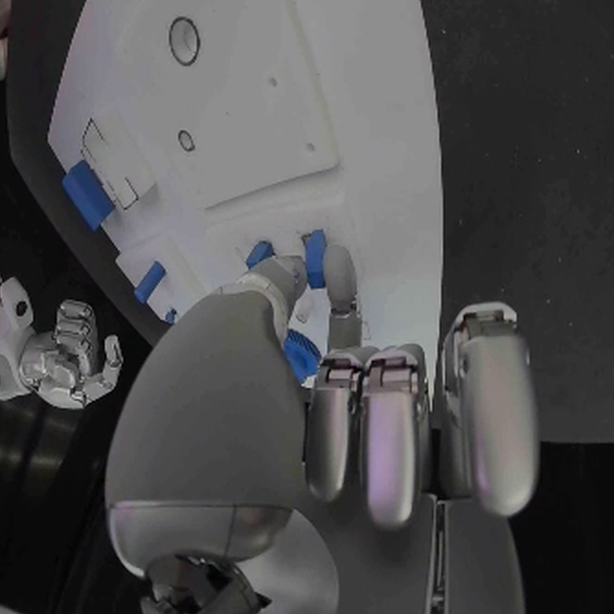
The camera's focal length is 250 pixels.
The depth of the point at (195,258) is 9in.
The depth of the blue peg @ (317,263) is 5in.
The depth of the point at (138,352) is 44in.
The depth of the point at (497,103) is 3in.
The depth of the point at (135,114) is 6in.
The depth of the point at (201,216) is 7in.
